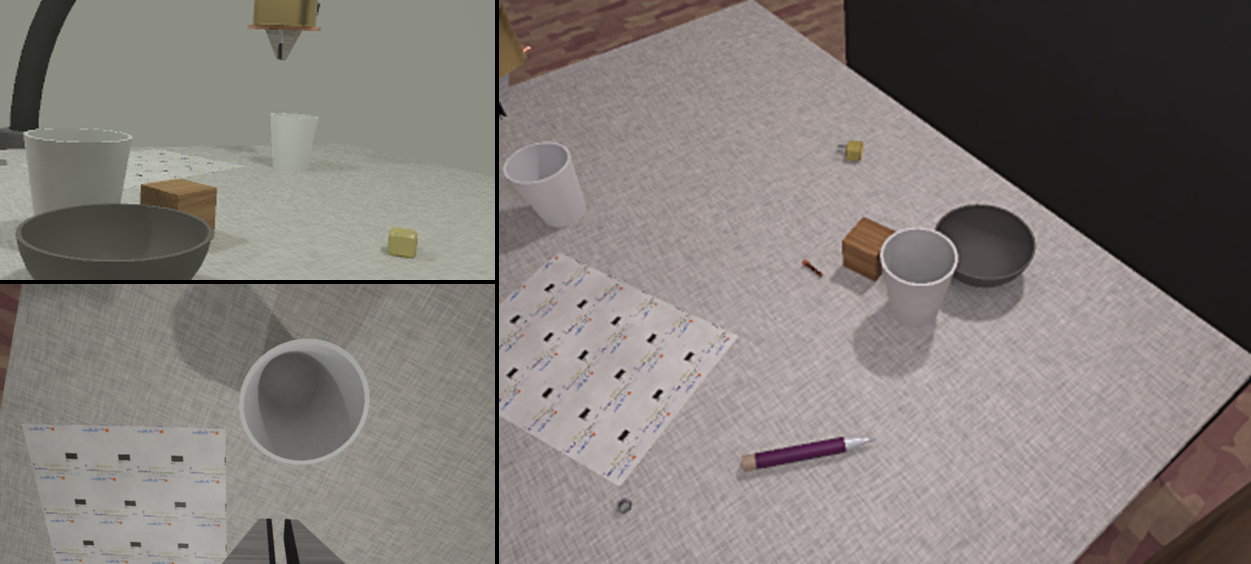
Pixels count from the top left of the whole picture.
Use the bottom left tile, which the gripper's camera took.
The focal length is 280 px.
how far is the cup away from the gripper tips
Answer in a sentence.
It's 187 mm.
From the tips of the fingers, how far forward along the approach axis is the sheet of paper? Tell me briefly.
About 185 mm.
